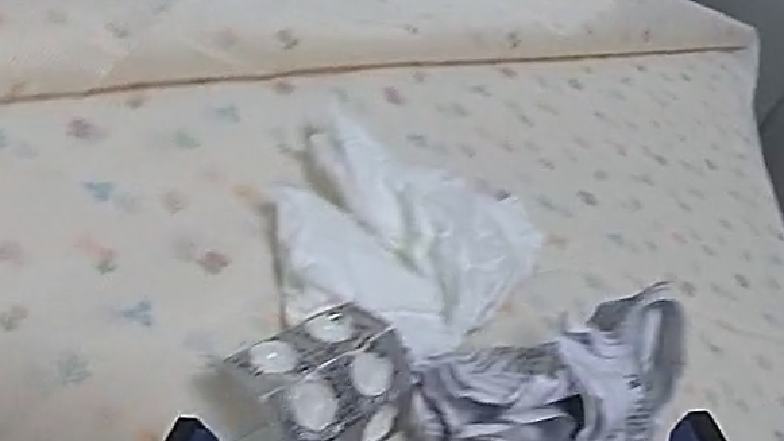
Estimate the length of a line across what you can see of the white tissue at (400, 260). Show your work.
Real size: about 7.1 cm
Endpoints: (274, 193), (494, 311)
Size in the image = sqrt((494 - 274)^2 + (311 - 193)^2) = 250 px
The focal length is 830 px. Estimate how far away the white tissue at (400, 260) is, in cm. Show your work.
Distance = focal length * real size / size in the image = 830 * 7.1 / 250 = 23.6 cm
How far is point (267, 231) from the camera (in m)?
0.230
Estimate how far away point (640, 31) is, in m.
0.444
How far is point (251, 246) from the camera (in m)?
0.223
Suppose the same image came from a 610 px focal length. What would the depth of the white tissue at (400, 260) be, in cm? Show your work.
Distance = focal length * real size / size in the image = 610 * 7.1 / 250 = 17.3 cm
